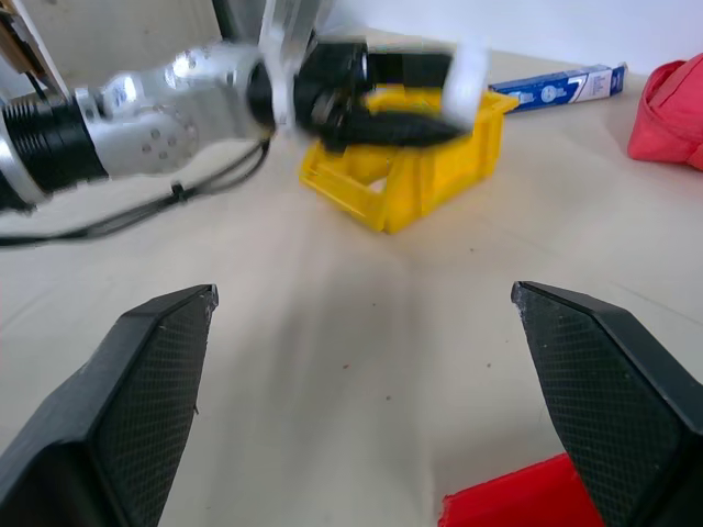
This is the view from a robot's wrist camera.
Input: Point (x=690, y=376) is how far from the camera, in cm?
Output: 6.2 centimetres.
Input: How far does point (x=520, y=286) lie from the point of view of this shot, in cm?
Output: 10.4 centimetres.
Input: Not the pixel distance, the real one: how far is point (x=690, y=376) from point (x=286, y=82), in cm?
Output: 25.4 centimetres.
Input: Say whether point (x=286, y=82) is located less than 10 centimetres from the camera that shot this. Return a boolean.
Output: False
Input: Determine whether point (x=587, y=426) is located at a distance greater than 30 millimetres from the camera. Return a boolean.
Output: True
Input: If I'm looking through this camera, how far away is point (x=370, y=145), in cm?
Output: 26.2 centimetres.
